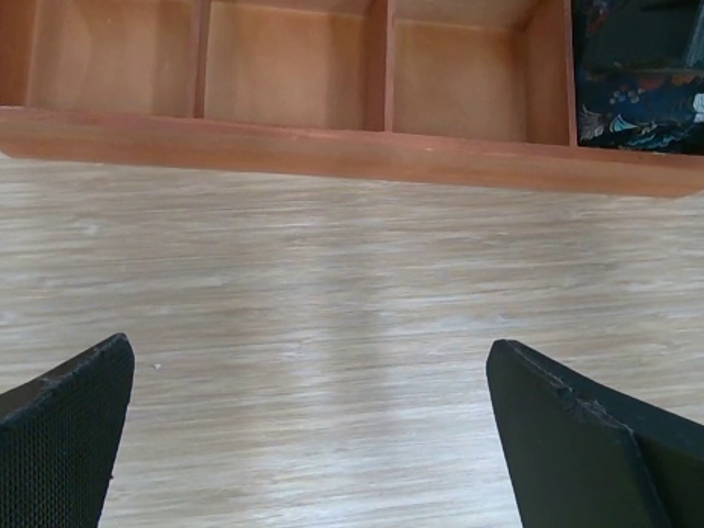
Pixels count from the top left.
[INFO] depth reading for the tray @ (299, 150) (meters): 0.27
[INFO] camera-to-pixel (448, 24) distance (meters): 0.32
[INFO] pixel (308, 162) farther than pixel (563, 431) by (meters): 0.17
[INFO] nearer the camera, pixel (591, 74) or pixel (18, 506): pixel (18, 506)
